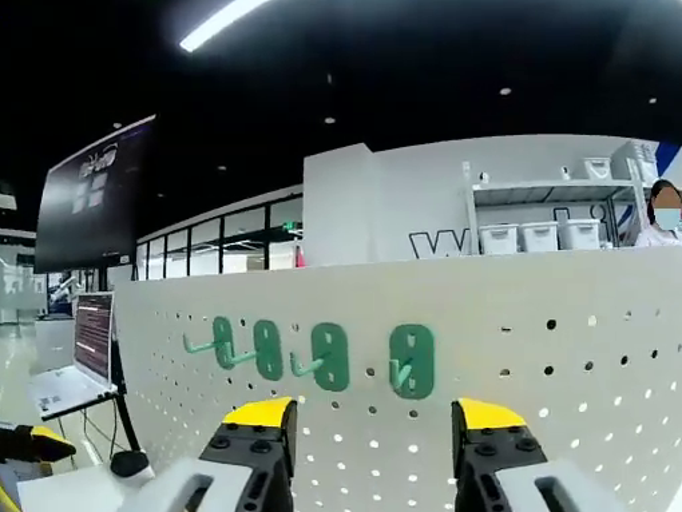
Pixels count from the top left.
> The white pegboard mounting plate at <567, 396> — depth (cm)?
~10.4 cm.
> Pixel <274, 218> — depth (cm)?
~405.1 cm.
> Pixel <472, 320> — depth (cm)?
~13.4 cm.
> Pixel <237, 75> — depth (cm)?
~189.6 cm.
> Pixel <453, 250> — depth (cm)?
~244.7 cm.
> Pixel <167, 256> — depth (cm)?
~510.3 cm.
